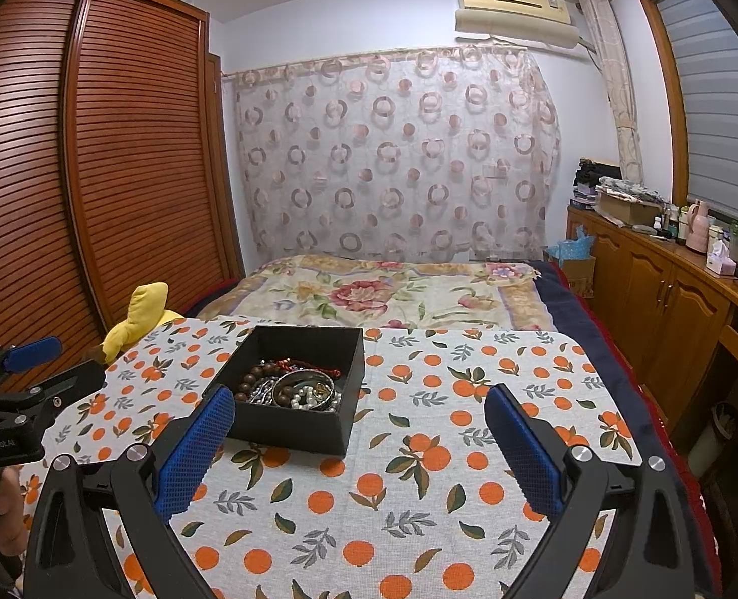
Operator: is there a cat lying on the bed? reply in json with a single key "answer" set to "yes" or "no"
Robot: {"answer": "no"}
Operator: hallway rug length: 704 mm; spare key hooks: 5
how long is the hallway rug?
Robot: the hallway rug is 704 mm long.
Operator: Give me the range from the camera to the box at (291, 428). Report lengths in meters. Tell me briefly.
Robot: Approximately 0.23 m.
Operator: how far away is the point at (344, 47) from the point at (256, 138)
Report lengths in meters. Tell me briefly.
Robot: Straight line: 0.94 m.
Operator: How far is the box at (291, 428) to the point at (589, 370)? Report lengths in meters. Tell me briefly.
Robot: About 0.35 m apart.
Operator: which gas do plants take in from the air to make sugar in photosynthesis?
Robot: plants take in carbon dioxide for photosynthesis.
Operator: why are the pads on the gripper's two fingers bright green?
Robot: they're not green, the pads on the gripper's fingers are blue.
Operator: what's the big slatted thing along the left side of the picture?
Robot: it's a set of reddish-brown wooden louvered doors.
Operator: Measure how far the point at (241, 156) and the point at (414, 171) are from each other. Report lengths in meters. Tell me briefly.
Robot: ~1.30 m
